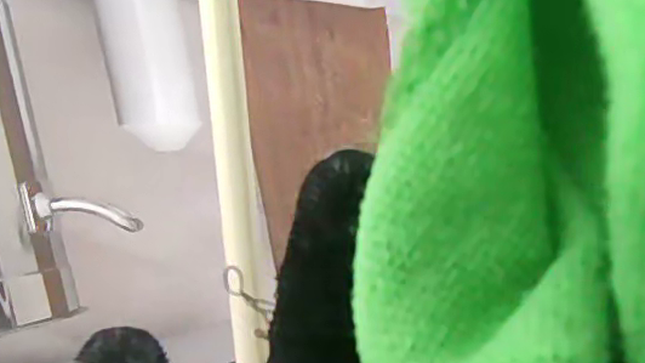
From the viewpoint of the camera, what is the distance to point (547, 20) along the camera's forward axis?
6.7 cm

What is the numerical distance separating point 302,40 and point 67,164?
22.0 centimetres

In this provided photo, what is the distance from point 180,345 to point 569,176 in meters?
0.484

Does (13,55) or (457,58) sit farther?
(13,55)

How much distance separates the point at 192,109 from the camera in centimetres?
54.8

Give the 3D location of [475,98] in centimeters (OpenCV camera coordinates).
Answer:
(1.5, -0.8, 6.7)

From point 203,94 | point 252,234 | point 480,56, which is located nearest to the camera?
point 480,56

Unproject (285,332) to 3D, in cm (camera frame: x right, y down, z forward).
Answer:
(-0.6, 2.4, 10.4)

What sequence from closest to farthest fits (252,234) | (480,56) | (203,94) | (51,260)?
(480,56)
(252,234)
(51,260)
(203,94)

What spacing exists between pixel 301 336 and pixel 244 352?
204mm

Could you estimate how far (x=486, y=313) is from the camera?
7.0cm

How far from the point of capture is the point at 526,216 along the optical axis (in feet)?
0.226

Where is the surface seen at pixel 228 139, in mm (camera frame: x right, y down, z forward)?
(-38, -17, 299)

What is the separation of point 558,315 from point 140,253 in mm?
476

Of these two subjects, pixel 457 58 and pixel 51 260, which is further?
pixel 51 260

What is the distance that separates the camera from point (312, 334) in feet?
0.333

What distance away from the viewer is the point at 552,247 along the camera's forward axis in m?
0.070

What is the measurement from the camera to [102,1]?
0.527m

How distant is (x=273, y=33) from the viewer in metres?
0.594

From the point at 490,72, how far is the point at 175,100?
49.0cm

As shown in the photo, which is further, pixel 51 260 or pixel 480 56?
pixel 51 260

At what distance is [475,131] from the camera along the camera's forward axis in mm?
67
